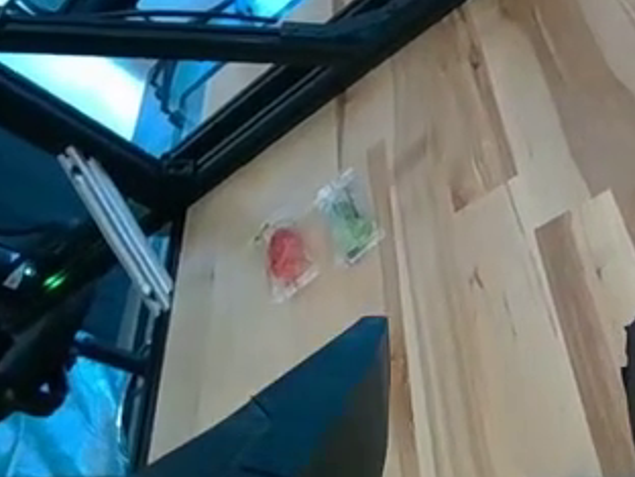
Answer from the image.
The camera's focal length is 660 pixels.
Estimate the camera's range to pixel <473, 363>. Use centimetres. Around 31.4 cm.
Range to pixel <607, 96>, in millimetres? About 326 mm.
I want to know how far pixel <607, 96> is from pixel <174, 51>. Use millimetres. Straight line: 322 mm.
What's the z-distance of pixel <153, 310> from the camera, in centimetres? Approximately 57.9 cm.
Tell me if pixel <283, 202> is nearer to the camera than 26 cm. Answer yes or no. No
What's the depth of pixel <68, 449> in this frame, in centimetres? 225.4 cm or so.
